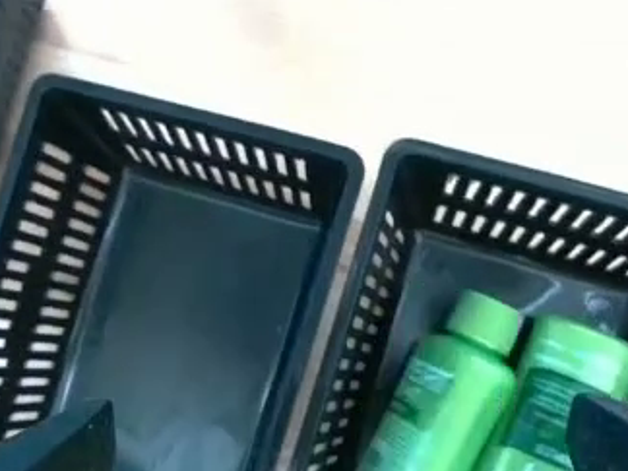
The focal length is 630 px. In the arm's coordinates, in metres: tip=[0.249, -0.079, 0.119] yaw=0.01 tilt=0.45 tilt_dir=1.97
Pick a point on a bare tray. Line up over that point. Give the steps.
Bare tray: pixel (177, 328)
Spot straight below the gripper: (386, 395)
Offset right in the picture ≈ -0.081 m
Offset up in the picture ≈ 0.025 m
Picture right, in the arm's axes = (cos(yaw), sin(yaw)) = (cos(0.01), sin(0.01)) = (1.000, 0.010)
Picture up, in the arm's axes = (-sin(yaw), cos(yaw)) = (-0.010, 1.000)
Move = offset right * picture right + offset up * picture up = -0.081 * (1.000, 0.010) + 0.025 * (-0.010, 1.000) = (-0.081, 0.024) m
Target = tip + move = (0.249, -0.079) + (-0.081, 0.024) = (0.168, -0.055) m
Distance to move = sqrt((-0.081)^2 + 0.024^2) = 0.084 m
Lined up before the move (within 0.02 m)? 0.084 >= 0.02, so no
